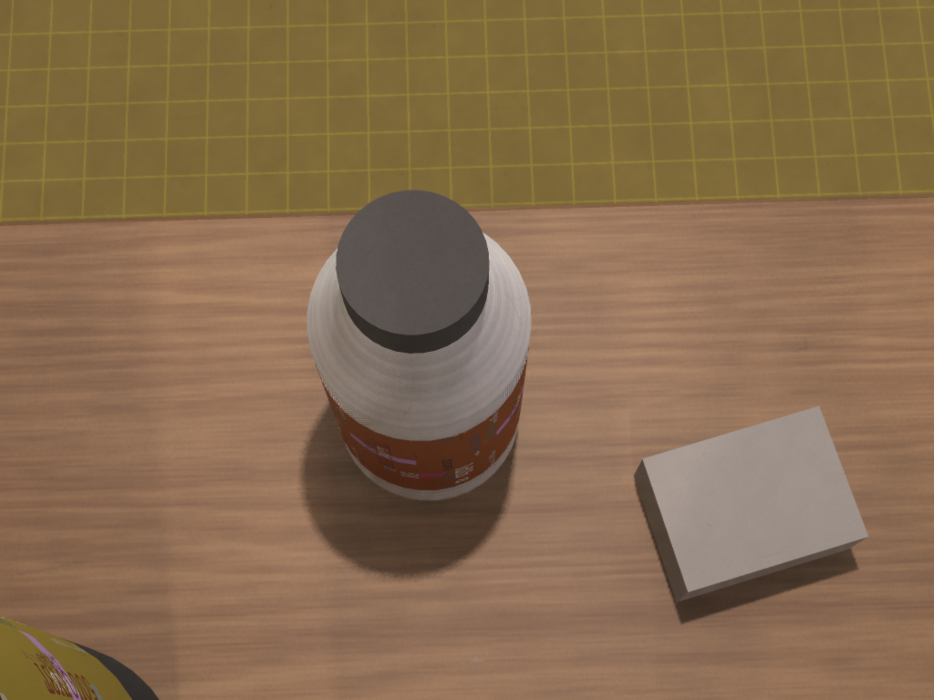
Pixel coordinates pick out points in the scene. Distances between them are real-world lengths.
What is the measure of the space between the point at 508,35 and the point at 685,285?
92.7cm

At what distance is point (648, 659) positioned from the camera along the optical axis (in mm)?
394

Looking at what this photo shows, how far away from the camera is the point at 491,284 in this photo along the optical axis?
1.024 ft

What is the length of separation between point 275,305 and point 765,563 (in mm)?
151

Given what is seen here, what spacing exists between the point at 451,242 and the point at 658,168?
100.6 cm

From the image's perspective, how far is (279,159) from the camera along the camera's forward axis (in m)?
1.281

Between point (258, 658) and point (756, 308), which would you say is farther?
point (756, 308)

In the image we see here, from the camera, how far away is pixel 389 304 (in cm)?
29.1

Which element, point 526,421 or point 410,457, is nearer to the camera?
point 410,457

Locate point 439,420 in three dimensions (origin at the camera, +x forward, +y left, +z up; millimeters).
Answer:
(322, 6, -15)

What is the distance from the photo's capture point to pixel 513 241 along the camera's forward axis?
426 mm

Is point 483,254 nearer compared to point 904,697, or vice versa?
point 483,254

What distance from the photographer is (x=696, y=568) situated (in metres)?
0.379

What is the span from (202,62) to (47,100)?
136 mm

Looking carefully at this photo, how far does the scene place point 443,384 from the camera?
0.313 m

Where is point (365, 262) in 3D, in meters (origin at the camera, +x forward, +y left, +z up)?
(0.294, 0.020, 0.017)

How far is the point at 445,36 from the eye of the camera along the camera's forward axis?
131.3cm
